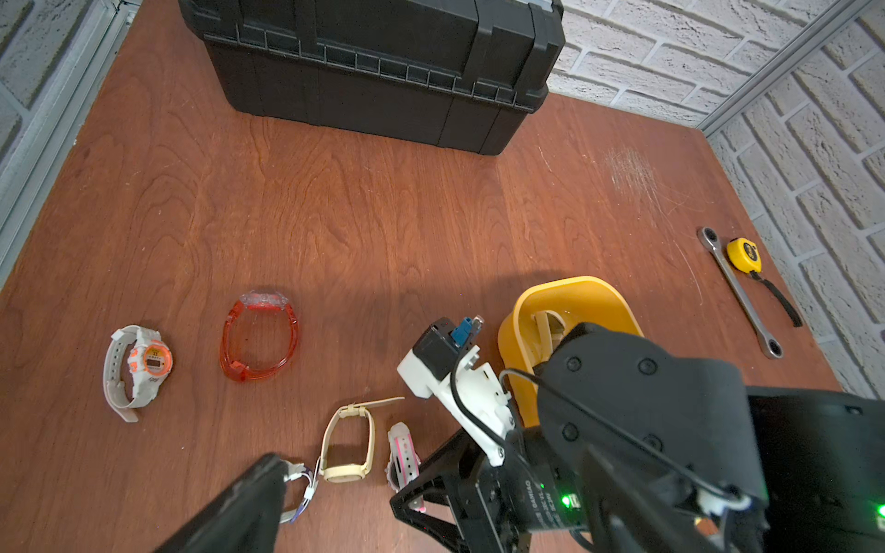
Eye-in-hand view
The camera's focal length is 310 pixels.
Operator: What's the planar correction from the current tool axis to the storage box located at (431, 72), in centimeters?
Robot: left by 0.6 centimeters, up by 13.0 centimeters
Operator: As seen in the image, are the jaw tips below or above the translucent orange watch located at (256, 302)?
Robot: below
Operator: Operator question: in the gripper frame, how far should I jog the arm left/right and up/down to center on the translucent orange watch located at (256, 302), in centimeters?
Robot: left by 16.9 centimeters, down by 5.9 centimeters
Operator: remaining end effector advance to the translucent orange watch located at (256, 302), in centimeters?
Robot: 18.9 centimeters
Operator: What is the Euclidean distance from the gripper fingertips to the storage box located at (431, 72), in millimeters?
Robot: 386 millimeters
